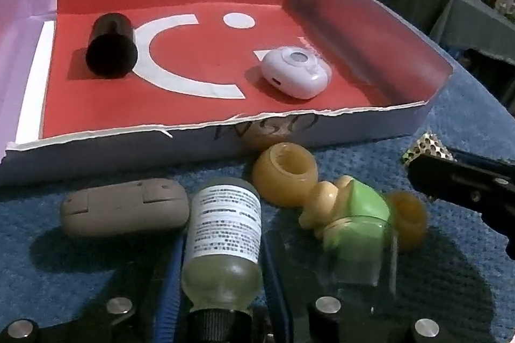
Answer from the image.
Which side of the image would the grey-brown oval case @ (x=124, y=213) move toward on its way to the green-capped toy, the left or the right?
Right
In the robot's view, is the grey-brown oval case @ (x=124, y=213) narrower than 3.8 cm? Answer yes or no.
Yes
